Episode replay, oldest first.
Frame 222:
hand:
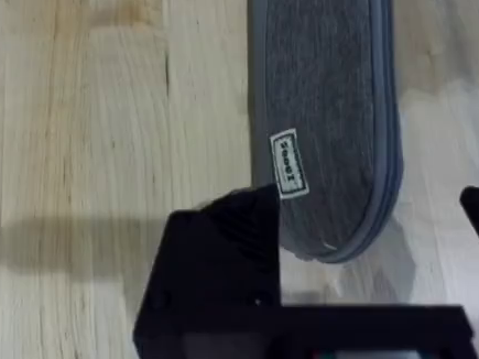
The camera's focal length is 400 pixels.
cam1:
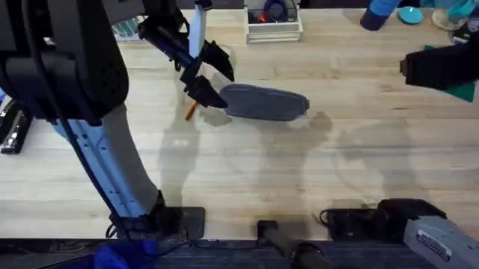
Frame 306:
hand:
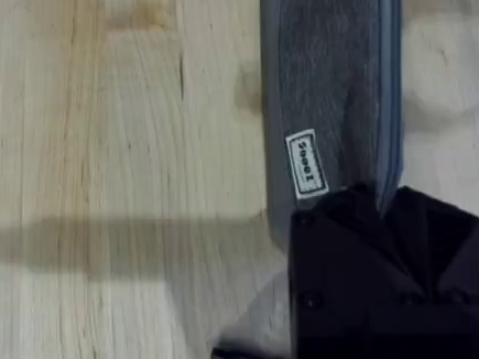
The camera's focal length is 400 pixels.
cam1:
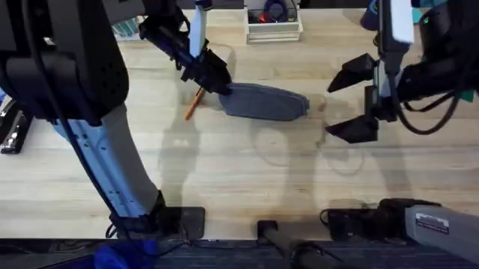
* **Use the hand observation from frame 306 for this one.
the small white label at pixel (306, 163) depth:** 0.231 m.
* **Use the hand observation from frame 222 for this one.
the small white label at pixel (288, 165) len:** 0.038 m.
